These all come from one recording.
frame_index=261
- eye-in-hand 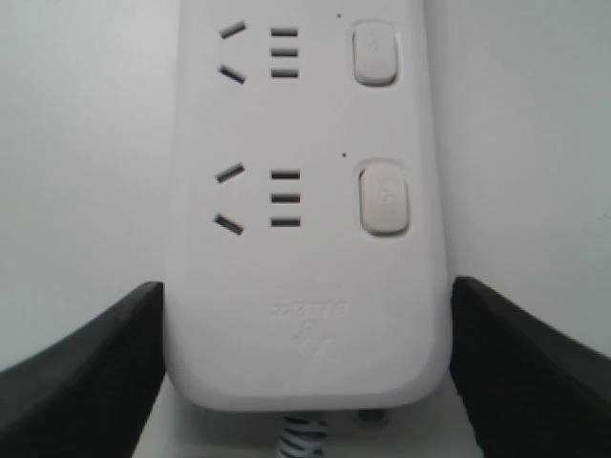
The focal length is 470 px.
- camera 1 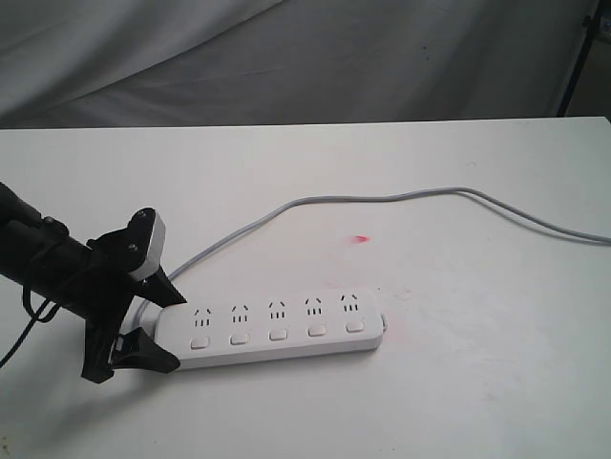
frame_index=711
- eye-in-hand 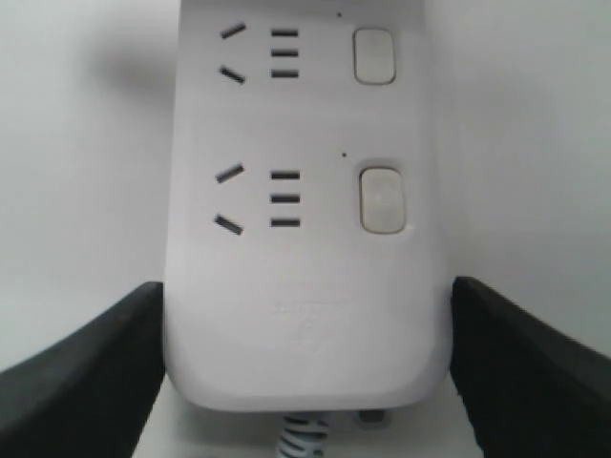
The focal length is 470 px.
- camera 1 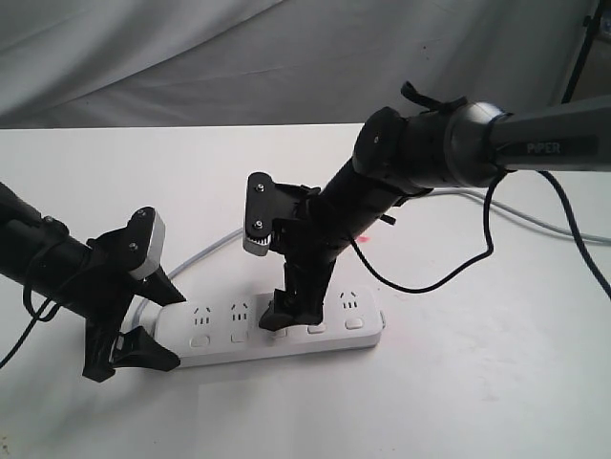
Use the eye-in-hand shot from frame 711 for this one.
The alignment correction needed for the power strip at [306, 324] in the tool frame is one millimetre left and thirteen millimetres up.
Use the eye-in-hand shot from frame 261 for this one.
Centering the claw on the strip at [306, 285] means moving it one millimetre left and twenty millimetres up.
